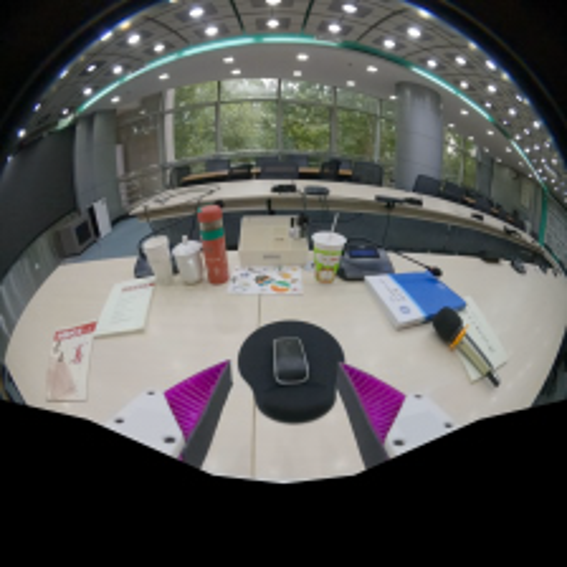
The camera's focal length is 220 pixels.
From the camera's point of view, how much farther is the point at (132, 160) than the point at (423, 203)?
=> 1.98 m
Depth of the point at (267, 434) from the viewer?
=> 0.29 m
which one closer to camera, the point at (120, 145) or the point at (310, 256)?
=> The point at (310, 256)
From where this photo was taken, how far away is the point at (320, 130)?
=> 4.31 m
At what distance from the camera does the point at (137, 145) appear?
=> 3.63 m
